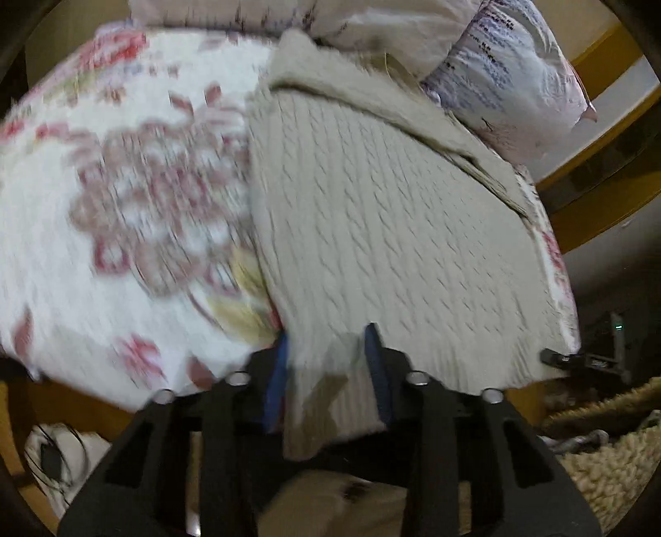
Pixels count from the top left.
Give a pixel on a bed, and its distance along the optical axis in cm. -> (123, 185), 11.0 centimeters
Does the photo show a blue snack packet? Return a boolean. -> false
